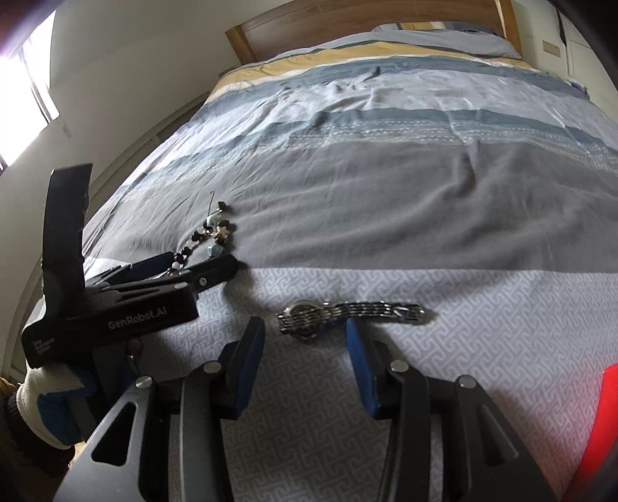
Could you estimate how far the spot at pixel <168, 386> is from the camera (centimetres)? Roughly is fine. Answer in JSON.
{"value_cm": 7}
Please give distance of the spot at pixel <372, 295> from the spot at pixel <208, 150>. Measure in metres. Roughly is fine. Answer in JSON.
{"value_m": 0.40}
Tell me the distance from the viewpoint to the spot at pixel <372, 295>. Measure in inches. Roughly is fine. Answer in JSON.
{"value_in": 5}
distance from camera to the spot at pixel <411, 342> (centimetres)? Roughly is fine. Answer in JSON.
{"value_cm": 10}
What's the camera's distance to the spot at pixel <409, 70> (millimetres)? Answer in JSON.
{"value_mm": 414}
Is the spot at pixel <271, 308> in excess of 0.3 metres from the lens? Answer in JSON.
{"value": false}
